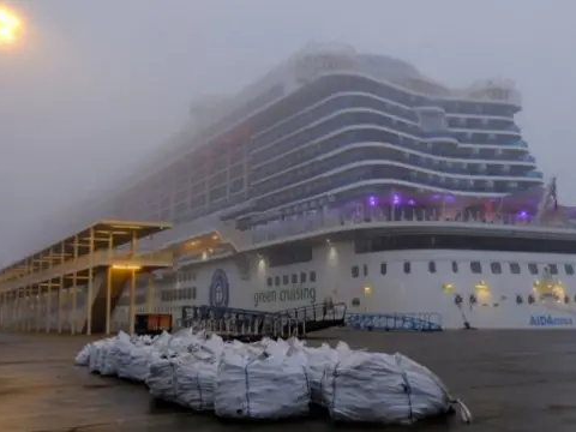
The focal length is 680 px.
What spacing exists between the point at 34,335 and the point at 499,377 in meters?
30.8

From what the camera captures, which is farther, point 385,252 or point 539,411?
point 385,252

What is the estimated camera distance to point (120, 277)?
112 ft

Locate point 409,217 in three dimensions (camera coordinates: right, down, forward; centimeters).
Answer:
(786, 11, 4394)

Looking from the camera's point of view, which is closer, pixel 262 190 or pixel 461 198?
pixel 461 198

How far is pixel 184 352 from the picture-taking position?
8.97 m

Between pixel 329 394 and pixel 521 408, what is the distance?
2217mm

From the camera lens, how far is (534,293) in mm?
42185

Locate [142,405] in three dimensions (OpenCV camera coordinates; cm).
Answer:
(-177, 229, 831)

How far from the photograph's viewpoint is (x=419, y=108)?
57.7 m

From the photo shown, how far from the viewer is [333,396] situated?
6.91 m

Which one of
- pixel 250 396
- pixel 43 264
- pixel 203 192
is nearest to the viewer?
pixel 250 396

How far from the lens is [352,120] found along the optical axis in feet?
173

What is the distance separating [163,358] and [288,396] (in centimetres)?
253

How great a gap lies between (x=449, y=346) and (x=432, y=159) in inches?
1325

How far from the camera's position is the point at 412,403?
674 centimetres

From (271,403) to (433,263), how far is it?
1386 inches

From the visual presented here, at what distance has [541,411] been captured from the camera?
7.28m

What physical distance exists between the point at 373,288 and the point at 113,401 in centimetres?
3411

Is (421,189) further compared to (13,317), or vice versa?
(13,317)

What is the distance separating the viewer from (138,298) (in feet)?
231

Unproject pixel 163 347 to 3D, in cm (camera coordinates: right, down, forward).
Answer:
(-185, 195, 1020)

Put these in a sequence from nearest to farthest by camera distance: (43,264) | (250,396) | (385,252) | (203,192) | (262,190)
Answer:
(250,396) → (385,252) → (43,264) → (262,190) → (203,192)
